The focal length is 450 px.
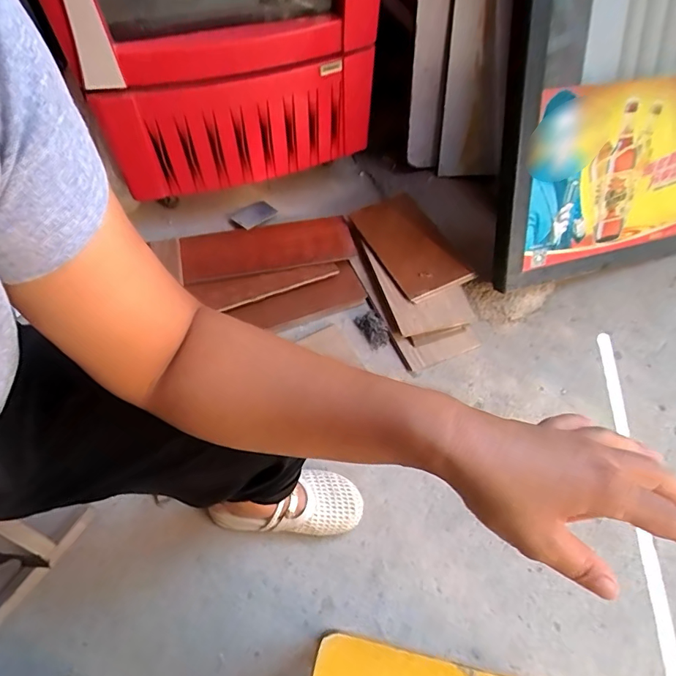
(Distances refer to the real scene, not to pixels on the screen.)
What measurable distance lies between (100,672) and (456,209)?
1079 millimetres

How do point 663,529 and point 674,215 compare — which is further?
point 674,215

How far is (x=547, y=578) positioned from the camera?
0.723 m

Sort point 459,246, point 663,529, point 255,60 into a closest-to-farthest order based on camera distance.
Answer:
point 663,529 → point 255,60 → point 459,246

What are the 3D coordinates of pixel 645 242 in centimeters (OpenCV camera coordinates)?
(70.2, -21.8, 103.1)

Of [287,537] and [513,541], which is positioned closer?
[513,541]

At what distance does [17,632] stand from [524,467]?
796 millimetres

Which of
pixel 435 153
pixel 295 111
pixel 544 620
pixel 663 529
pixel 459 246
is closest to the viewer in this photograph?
pixel 663 529

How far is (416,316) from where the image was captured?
957 mm

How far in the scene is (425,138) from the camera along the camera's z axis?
111.8 centimetres

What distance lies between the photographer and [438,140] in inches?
45.19

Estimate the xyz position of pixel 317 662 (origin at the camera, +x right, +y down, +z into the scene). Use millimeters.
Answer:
(-14, 221, 308)

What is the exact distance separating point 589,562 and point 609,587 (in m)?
0.023

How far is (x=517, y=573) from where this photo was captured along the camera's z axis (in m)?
0.729

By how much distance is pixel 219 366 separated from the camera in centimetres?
29.0

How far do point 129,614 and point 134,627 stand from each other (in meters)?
0.020

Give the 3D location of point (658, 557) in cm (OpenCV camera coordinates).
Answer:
(53.3, 36.4, 75.0)

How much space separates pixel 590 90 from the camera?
2.725ft

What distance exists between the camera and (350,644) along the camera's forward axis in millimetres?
313

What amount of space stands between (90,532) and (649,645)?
897 mm

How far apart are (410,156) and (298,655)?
3.590 ft

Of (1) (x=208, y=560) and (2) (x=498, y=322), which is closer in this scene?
(1) (x=208, y=560)

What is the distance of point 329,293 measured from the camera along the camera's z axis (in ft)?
3.374
